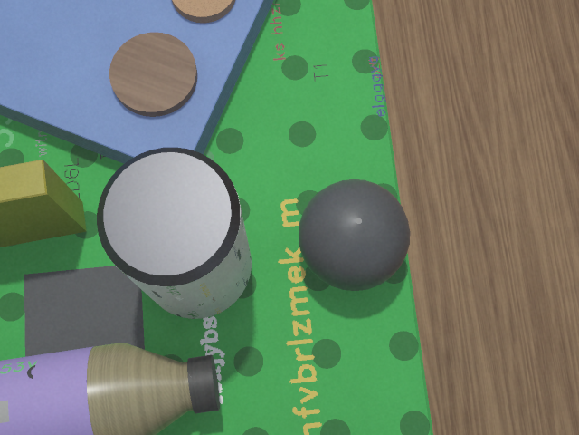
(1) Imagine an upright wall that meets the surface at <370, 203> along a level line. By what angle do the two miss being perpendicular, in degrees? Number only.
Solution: 24
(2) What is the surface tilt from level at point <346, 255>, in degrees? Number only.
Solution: 36
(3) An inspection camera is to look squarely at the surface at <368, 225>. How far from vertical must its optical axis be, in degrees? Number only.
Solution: 9
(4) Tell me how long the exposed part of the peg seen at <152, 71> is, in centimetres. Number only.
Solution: 0.7
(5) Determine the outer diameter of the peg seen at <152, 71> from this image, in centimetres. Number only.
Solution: 5.2
